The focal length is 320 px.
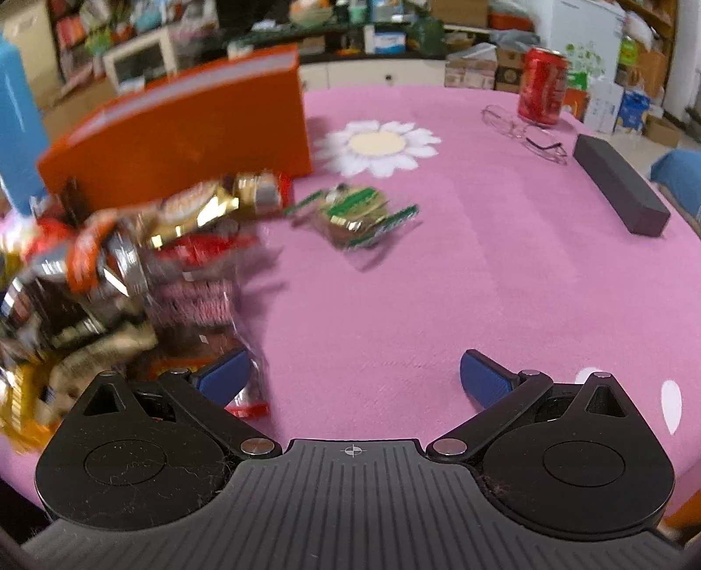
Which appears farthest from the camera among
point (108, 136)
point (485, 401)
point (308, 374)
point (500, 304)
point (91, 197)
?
point (91, 197)

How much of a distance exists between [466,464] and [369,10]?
171.8 cm

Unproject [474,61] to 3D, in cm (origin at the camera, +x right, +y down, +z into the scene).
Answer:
(56.3, -102.4, 124.9)

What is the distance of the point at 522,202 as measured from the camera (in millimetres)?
248

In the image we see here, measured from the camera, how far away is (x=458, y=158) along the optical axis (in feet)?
0.987

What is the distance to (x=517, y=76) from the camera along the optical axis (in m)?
1.279

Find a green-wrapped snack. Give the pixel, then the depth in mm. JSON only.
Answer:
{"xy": [355, 215], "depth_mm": 212}

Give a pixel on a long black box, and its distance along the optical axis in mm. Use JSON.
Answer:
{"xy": [620, 184], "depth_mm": 228}

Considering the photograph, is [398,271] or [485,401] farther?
[398,271]

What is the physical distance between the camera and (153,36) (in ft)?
3.619

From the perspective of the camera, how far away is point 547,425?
5.7 centimetres

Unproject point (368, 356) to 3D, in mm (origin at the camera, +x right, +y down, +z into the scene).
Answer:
(6, 42, 164)

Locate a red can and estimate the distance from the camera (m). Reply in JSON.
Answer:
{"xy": [541, 86], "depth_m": 0.329}

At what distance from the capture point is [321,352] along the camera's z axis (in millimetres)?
168

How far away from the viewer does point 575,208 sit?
243 mm

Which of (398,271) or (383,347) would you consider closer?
(383,347)

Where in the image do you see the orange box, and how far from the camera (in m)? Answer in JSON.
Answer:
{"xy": [184, 132], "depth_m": 0.224}

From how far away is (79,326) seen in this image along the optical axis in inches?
4.62

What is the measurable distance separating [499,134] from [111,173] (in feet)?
1.394

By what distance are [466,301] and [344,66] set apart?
1.491m

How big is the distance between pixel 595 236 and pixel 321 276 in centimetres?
22.3
